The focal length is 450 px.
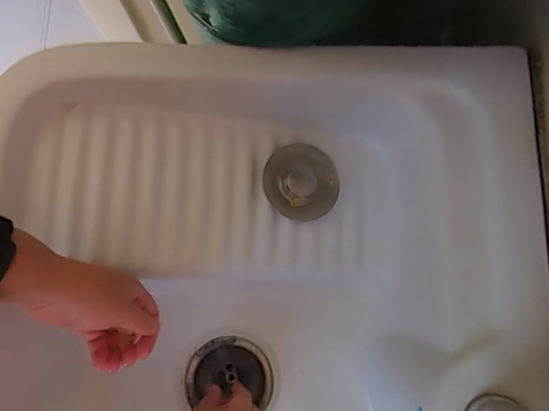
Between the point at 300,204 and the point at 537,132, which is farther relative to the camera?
the point at 300,204

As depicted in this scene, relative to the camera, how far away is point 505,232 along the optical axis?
397 millimetres

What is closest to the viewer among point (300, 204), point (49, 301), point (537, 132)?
point (49, 301)

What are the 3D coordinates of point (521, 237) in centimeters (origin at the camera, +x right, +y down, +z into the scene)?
(21.6, 2.8, 38.9)

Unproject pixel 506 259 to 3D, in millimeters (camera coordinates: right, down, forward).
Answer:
(204, 48, 393)

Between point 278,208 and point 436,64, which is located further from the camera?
point 278,208

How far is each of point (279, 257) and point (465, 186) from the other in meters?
0.20

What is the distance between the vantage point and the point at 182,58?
415 millimetres

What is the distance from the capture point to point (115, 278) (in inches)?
14.93

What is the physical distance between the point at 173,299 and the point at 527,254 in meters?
0.36

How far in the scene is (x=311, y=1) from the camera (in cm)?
35.3

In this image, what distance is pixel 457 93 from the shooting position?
41.1cm

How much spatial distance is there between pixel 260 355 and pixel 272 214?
180mm

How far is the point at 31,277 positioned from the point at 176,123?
0.20m

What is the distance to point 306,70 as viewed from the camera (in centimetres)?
41.8

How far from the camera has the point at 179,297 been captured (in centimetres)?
50.7

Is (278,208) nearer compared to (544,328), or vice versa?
(544,328)

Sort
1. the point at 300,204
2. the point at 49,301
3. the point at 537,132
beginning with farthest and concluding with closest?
the point at 300,204, the point at 537,132, the point at 49,301

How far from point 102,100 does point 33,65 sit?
0.208ft

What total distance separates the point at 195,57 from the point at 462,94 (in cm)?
24.9

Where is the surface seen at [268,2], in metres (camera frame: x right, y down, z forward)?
(-0.004, -0.157, 0.347)

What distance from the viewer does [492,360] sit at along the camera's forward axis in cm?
36.2

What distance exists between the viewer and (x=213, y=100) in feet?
1.46
